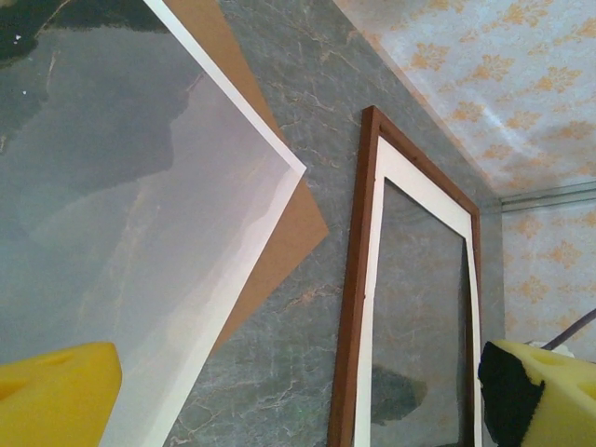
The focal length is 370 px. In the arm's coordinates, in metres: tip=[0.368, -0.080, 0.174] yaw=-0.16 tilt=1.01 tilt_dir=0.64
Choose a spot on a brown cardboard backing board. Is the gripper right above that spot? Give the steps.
Brown cardboard backing board: pixel (301, 228)
Spot straight below the gripper: (87, 331)
Offset right in the picture ≈ 0.171 m
Offset up in the picture ≈ 0.079 m
Picture right, in the arm's axes = (cos(yaw), sin(yaw)) = (cos(-0.16), sin(-0.16)) = (0.987, -0.159)
Picture up, in the arm's axes = (-sin(yaw), cos(yaw)) = (0.159, 0.987)
Move = offset right · picture right + offset up · picture up = 0.171 · (0.987, -0.159) + 0.079 · (0.159, 0.987) = (0.181, 0.051) m
New position = tip + move = (0.368, -0.080) + (0.181, 0.051) = (0.549, -0.029) m
Distance to move = √(0.181² + 0.051²) = 0.188 m
Lined up (within 0.02 m)? 0.188 ≥ 0.02, so no
